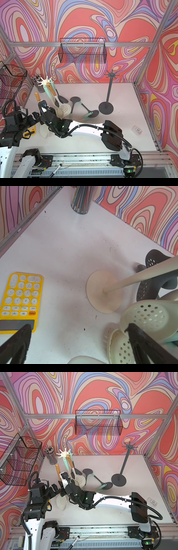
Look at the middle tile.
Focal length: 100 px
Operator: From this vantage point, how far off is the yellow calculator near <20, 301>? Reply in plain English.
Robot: The depth is 0.234 meters.
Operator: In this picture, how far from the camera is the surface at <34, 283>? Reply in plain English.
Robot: The depth is 0.263 meters.
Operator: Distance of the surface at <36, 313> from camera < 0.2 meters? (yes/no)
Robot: no
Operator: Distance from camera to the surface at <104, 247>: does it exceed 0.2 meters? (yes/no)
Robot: yes
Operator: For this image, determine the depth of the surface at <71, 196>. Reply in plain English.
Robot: I'd say 0.442 meters.
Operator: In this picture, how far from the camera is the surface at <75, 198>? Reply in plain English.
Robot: Looks like 0.387 meters.
